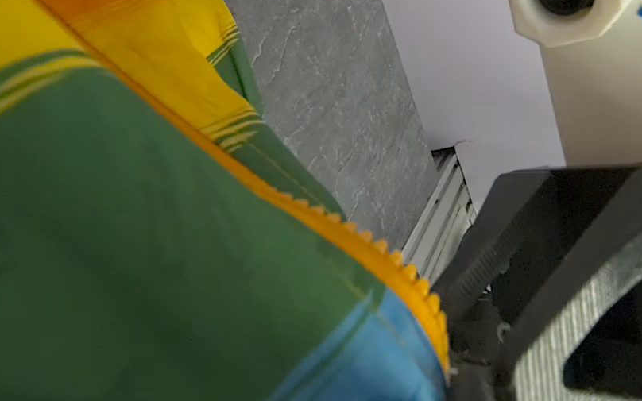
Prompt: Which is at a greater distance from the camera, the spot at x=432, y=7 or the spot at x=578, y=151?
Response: The spot at x=432, y=7.

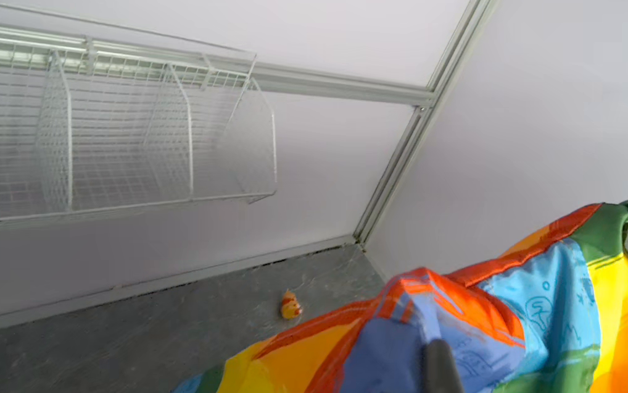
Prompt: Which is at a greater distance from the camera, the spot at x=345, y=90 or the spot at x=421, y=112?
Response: The spot at x=421, y=112.

